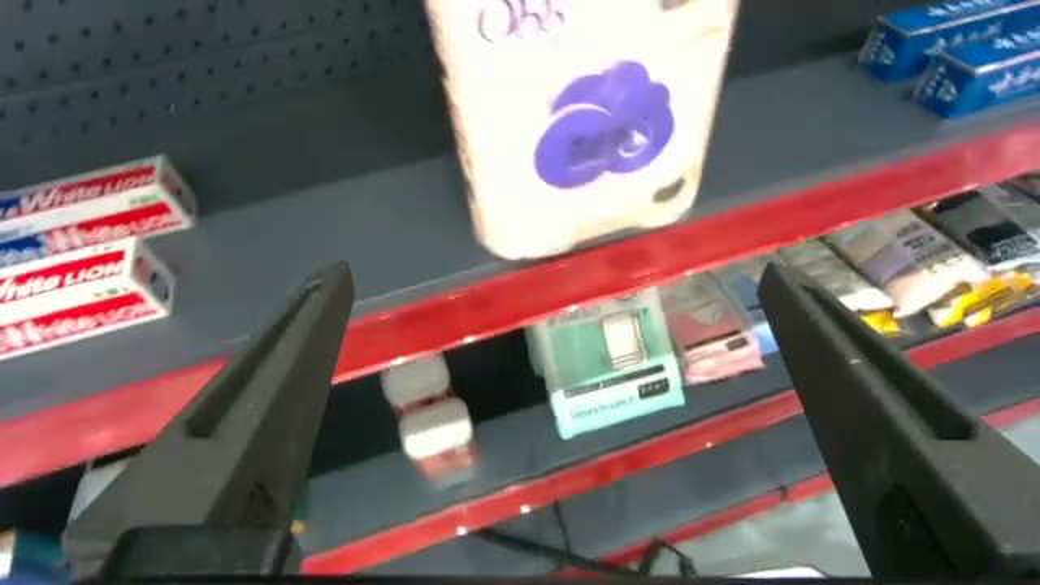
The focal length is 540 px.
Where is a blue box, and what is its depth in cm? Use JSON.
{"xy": [983, 73], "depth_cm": 38.3}
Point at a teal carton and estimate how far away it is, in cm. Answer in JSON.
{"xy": [605, 363], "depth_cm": 68.0}
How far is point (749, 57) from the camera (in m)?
0.463
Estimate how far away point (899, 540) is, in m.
0.082
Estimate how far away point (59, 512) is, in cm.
62.5
